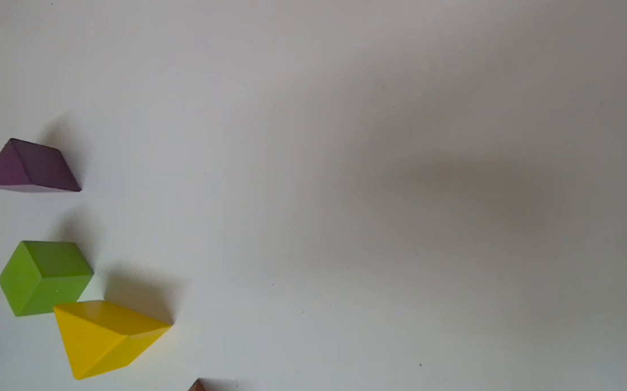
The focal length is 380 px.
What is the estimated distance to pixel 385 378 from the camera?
0.539ft

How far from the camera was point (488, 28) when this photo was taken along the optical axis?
16.8 centimetres

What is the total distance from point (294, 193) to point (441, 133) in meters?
0.077

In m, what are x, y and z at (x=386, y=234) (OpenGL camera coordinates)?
(0.034, -0.017, -0.174)

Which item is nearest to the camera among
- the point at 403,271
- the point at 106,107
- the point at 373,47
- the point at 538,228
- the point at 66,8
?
the point at 538,228

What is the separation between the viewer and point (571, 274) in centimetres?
14.0

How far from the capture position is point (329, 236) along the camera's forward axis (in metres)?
0.185

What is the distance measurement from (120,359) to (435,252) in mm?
175

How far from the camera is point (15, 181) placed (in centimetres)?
24.7

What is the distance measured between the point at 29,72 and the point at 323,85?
0.818ft

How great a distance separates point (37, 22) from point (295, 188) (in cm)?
26.6

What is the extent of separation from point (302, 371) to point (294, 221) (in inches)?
2.67

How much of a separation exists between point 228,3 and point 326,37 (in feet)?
0.238

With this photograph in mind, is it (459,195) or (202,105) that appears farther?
(202,105)

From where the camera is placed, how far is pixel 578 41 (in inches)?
5.96

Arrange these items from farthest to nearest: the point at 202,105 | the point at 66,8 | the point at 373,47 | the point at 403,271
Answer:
1. the point at 66,8
2. the point at 202,105
3. the point at 373,47
4. the point at 403,271

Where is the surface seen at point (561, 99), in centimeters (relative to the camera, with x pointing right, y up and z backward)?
(10.2, 3.7, -15.1)

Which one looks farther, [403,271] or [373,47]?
[373,47]

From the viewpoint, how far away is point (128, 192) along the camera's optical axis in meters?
0.247

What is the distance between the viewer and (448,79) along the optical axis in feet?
0.565

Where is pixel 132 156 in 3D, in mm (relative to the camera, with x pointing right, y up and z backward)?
(-113, 23, -250)

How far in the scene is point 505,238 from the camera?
0.500 feet

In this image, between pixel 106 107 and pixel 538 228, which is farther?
pixel 106 107
